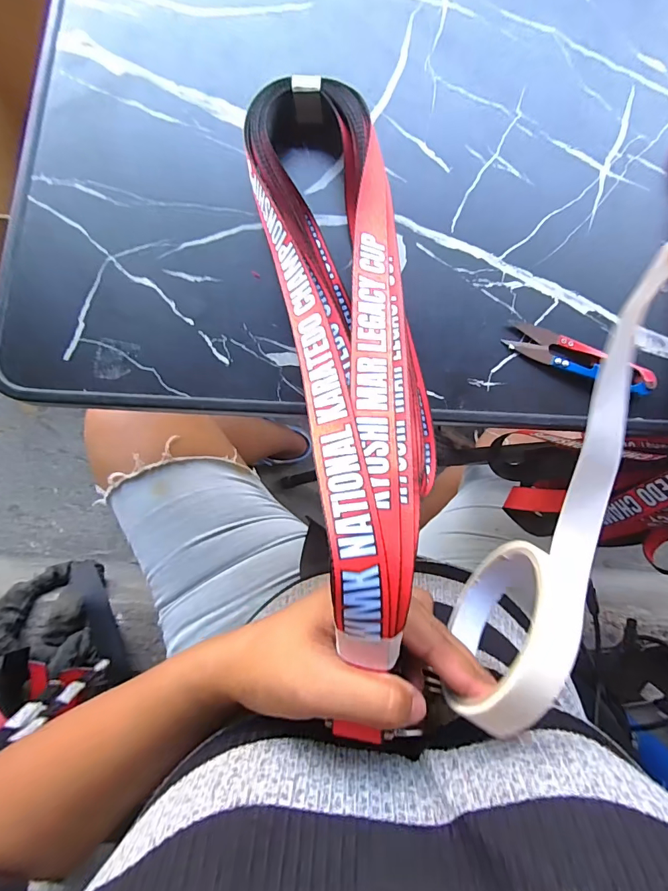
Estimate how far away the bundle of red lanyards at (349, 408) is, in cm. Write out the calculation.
Opposite edges: (285, 75), (396, 661)
Physical size ≈ 35.0 cm
Apparent size = √((396 - 285)² + (661 - 75)²) = 596 px
Focal length ≈ 410 px
Distance = focal length · physical size / apparent size = 410 · 35.0 / 596 = 24.1 cm
